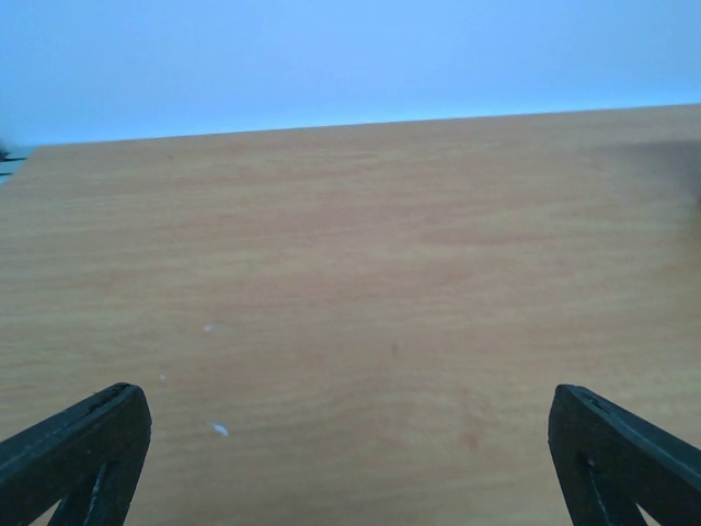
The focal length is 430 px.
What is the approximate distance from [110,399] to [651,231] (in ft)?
1.085

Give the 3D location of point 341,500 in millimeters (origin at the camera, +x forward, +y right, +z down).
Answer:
(166, -2, 93)

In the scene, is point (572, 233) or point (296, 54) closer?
point (572, 233)

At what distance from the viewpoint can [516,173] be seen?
1.149ft

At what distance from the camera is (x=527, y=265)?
266 mm

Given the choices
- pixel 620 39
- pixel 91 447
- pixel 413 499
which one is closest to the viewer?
pixel 91 447

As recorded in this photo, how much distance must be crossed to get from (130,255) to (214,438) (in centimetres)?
15.0

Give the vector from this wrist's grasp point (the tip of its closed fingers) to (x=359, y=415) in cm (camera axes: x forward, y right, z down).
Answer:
(9.7, 0.5, 3.6)

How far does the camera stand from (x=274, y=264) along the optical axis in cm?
27.1

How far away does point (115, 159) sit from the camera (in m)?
0.381

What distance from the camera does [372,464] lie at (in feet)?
0.577

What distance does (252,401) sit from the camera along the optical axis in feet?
0.650

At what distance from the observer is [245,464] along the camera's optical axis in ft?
0.579

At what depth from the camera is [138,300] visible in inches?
9.77

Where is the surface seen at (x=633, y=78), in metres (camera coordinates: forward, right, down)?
(0.460, 0.310, -0.196)

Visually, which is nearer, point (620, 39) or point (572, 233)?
point (572, 233)

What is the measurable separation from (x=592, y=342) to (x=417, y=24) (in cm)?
32.4

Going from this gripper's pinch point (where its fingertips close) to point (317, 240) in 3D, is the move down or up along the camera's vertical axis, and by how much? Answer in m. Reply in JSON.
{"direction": "up", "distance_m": 0.047}

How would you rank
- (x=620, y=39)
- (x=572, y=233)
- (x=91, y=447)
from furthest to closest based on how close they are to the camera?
(x=620, y=39) → (x=572, y=233) → (x=91, y=447)

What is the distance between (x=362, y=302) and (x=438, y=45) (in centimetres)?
29.8

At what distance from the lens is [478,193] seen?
329 mm

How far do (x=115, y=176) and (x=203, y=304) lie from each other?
0.605 feet

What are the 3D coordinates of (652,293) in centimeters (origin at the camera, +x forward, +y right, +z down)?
(24.6, 17.7, 1.9)

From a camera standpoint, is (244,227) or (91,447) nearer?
(91,447)

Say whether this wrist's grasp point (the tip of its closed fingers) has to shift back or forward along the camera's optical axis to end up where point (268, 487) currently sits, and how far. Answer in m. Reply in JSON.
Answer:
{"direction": "forward", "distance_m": 0.074}

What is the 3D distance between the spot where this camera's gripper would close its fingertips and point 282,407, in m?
0.110

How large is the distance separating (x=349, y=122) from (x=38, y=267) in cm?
30.7
